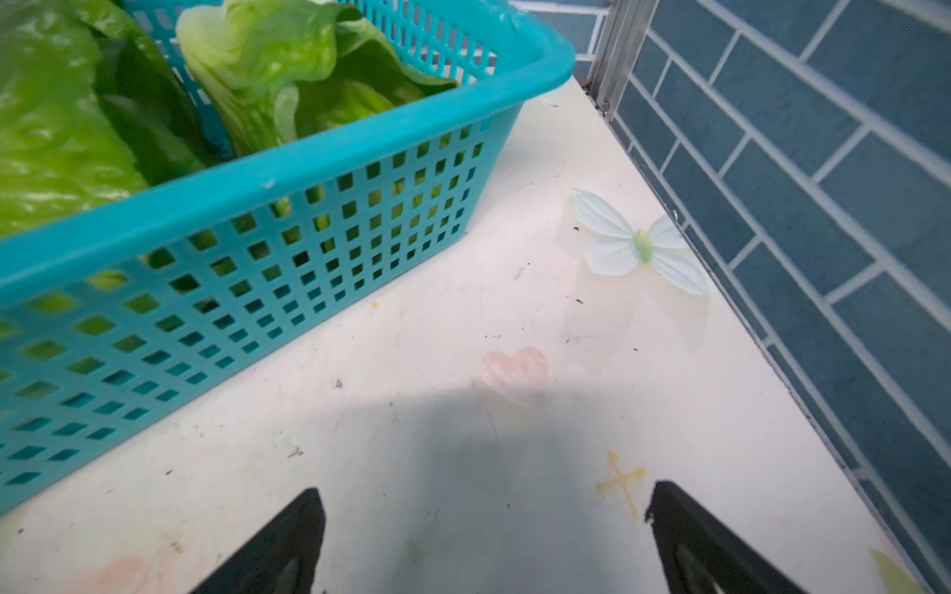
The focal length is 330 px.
Measured sideways from the fingers, the position of the teal basket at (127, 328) is eleven centimetres to the left.
In my own camera frame, to point at the teal basket I have to go up.
Along where the gripper points, the separation between its tips and the teal basket is two centimetres.
